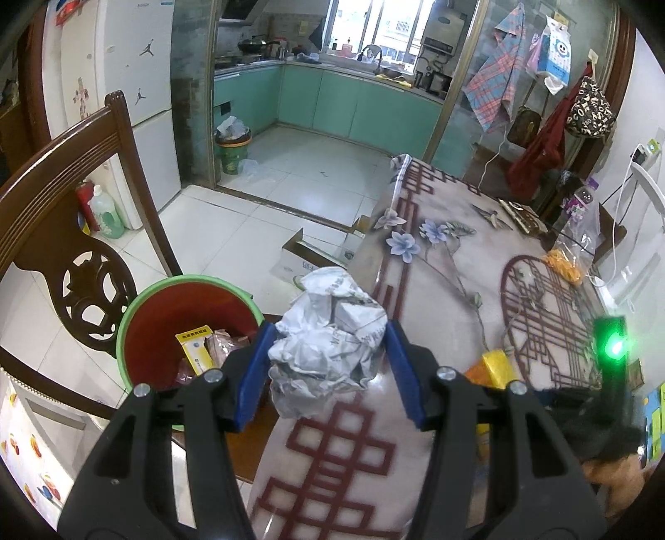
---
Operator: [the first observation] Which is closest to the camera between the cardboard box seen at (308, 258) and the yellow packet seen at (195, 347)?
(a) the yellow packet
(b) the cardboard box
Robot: a
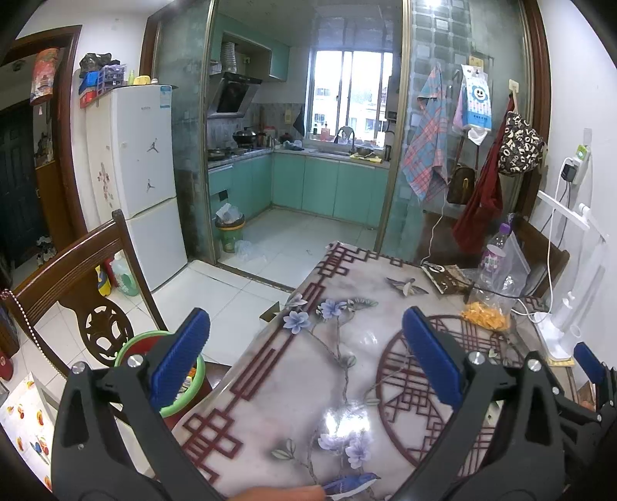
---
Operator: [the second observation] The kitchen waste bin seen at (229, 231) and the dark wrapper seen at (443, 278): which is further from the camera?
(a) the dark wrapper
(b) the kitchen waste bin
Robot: b
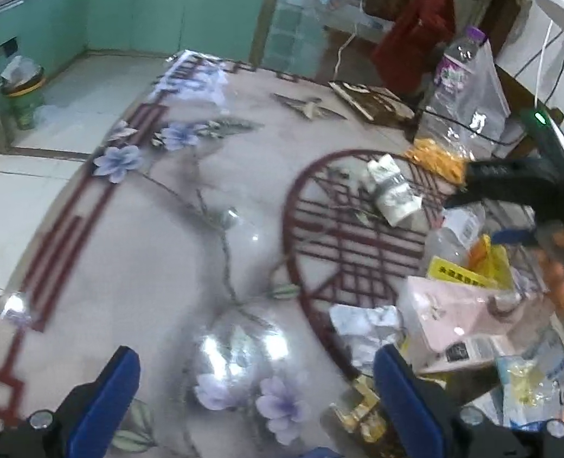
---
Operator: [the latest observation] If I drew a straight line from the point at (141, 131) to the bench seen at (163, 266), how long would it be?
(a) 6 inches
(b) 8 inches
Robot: b
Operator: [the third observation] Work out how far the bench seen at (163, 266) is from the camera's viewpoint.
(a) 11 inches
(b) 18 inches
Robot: a
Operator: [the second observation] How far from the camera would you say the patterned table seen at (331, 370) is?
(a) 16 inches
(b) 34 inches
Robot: a
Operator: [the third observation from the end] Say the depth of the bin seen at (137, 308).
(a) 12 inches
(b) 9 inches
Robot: a
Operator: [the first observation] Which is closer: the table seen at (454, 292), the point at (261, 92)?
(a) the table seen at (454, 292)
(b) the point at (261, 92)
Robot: a
